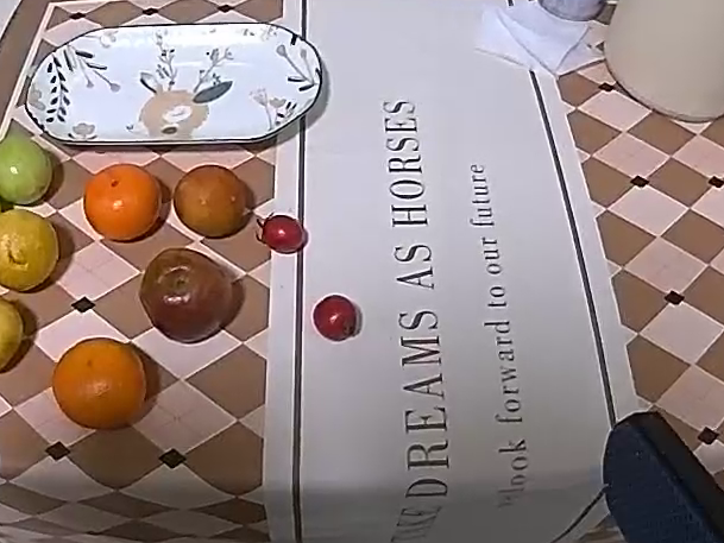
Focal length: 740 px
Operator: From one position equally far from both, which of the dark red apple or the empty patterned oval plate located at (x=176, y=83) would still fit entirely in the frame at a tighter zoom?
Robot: The dark red apple
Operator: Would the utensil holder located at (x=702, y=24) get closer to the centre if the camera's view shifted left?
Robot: No
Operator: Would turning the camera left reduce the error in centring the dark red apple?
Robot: Yes
